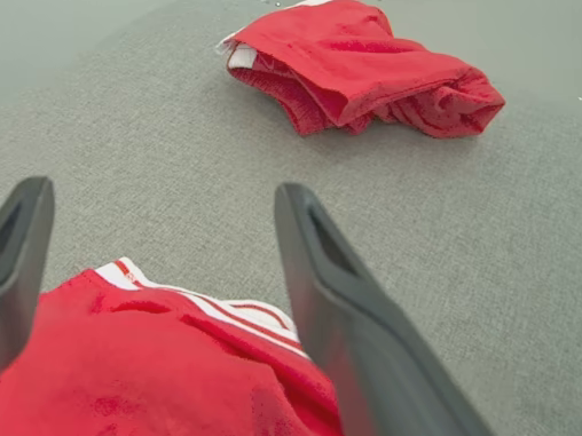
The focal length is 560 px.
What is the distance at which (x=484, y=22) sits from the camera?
1.326 meters

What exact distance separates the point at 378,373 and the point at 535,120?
437 millimetres

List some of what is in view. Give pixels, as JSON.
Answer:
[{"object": "red cloth", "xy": [157, 427]}]

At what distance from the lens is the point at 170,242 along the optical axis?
1.002ft

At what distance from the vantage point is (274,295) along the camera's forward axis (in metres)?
0.298

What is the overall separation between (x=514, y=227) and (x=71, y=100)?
12.04 inches

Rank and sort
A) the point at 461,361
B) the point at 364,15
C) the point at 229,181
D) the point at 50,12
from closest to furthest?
the point at 461,361 < the point at 229,181 < the point at 364,15 < the point at 50,12

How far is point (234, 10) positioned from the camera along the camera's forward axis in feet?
1.717

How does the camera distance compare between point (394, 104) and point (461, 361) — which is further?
point (394, 104)

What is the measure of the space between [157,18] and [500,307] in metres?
0.366

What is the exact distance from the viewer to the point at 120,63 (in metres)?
0.433

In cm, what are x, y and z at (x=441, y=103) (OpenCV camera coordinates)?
(9.3, -7.4, 38.4)

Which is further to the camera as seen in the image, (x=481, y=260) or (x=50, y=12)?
(x=50, y=12)

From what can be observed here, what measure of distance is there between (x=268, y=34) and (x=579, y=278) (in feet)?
0.762

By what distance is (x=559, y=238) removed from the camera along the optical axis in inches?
15.02

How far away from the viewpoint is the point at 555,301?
1.132 ft

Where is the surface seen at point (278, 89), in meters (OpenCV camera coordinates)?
(-0.008, -0.089, 0.391)

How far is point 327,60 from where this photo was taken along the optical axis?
0.359 m
